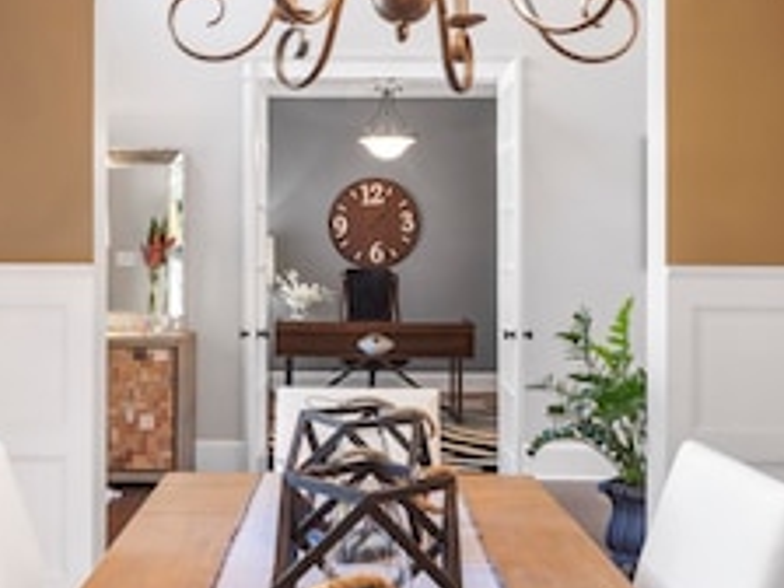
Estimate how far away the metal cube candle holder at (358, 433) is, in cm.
196.2
